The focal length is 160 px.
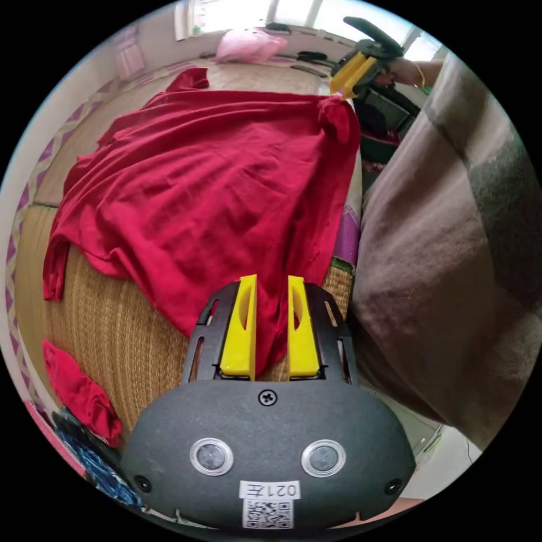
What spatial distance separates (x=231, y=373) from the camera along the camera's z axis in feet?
0.20

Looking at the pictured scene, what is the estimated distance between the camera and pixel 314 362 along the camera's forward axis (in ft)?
0.21

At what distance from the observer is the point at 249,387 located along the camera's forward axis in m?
0.05

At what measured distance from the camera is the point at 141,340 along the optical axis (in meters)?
0.19

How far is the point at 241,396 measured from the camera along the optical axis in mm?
46

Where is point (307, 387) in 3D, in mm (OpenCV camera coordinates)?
(13, 41, 49)

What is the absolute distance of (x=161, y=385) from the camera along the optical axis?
0.598 feet

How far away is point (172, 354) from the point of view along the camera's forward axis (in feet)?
0.63

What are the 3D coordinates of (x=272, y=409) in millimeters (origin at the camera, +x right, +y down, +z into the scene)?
(0, 45, 42)

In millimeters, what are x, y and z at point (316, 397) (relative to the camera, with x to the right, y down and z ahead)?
(16, 43, 45)

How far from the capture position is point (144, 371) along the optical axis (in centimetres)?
18.1

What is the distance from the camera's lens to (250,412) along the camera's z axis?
41 mm
